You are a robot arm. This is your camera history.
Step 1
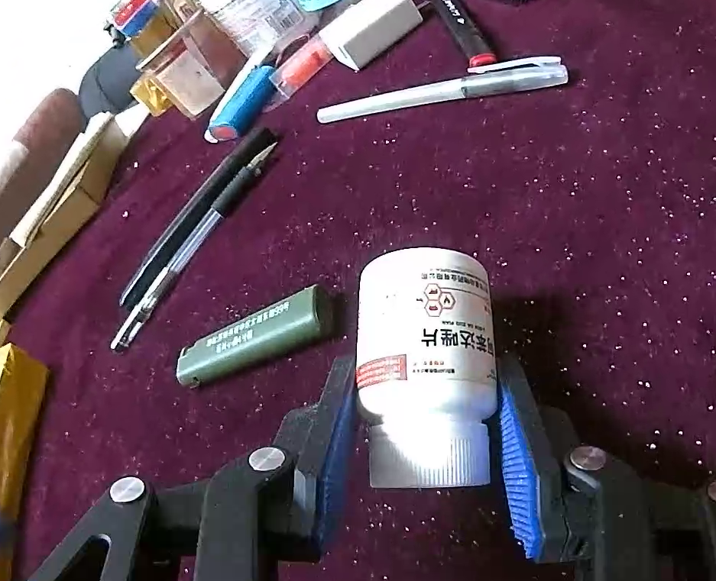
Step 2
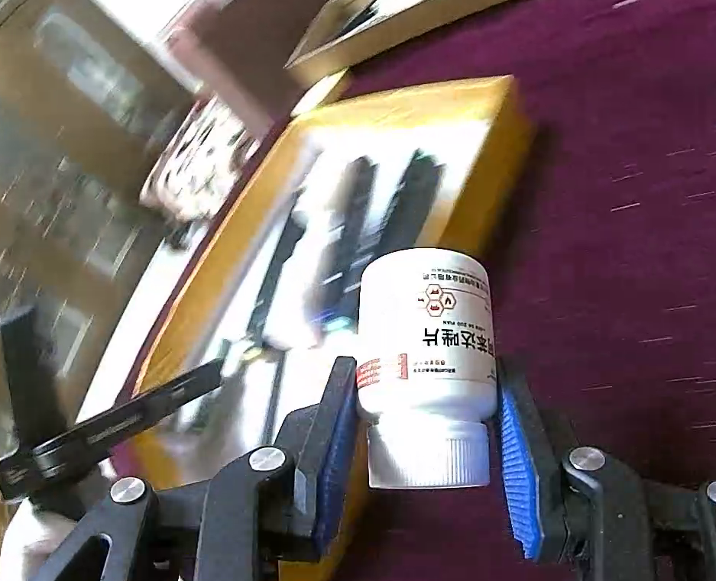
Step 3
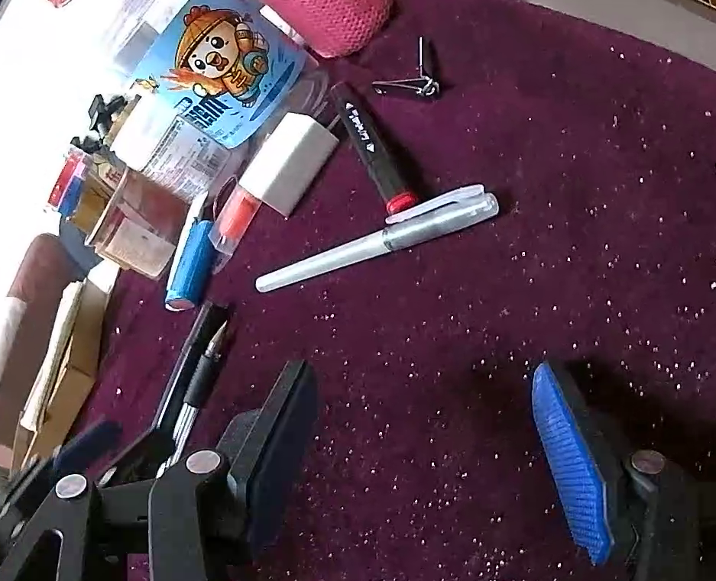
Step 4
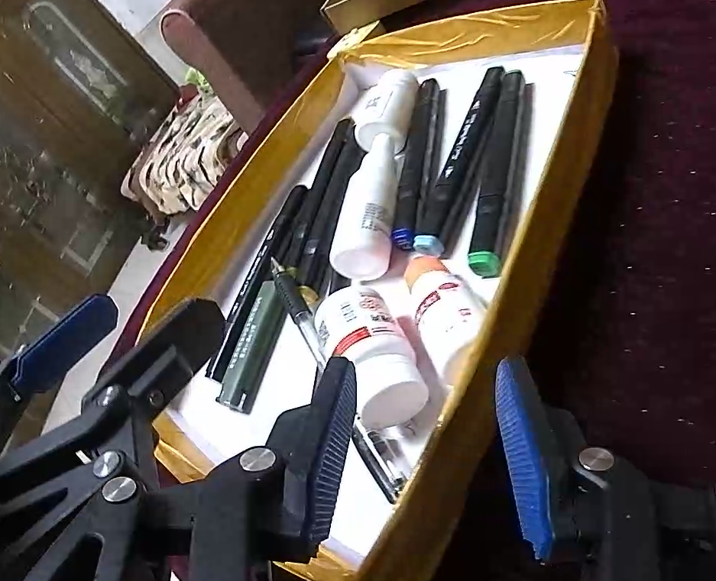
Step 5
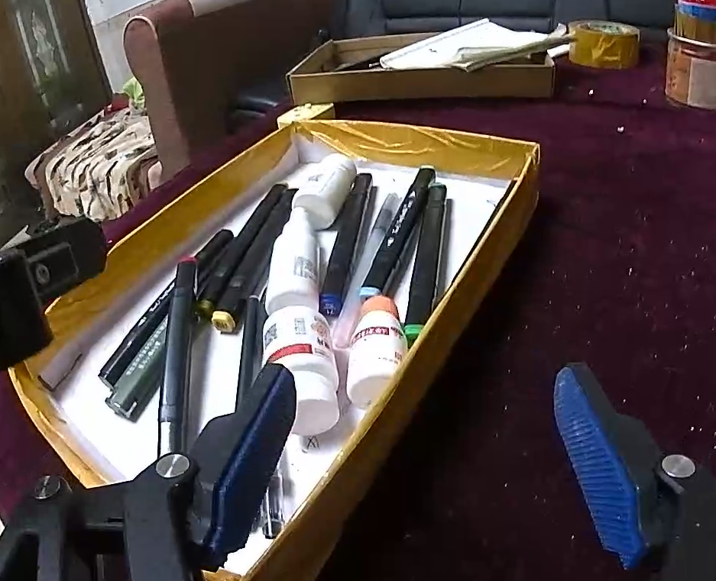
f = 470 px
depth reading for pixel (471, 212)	305 mm
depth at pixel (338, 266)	279 mm
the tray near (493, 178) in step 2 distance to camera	245 mm
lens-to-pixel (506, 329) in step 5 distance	234 mm
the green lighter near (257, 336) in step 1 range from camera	178 mm
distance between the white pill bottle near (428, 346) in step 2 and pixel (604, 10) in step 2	343 mm
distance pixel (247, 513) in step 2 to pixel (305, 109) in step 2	475 mm
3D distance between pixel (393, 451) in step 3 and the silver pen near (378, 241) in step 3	84 mm
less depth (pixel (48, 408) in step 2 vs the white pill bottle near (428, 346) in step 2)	the white pill bottle near (428, 346) in step 2
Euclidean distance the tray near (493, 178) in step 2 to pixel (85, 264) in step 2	3006 mm
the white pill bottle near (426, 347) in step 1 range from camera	100 mm
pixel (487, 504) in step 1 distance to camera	111 mm
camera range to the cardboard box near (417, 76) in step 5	456 mm
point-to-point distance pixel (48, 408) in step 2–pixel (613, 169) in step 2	348 mm
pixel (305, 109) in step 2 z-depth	483 mm
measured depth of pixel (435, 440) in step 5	197 mm
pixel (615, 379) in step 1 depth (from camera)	107 mm
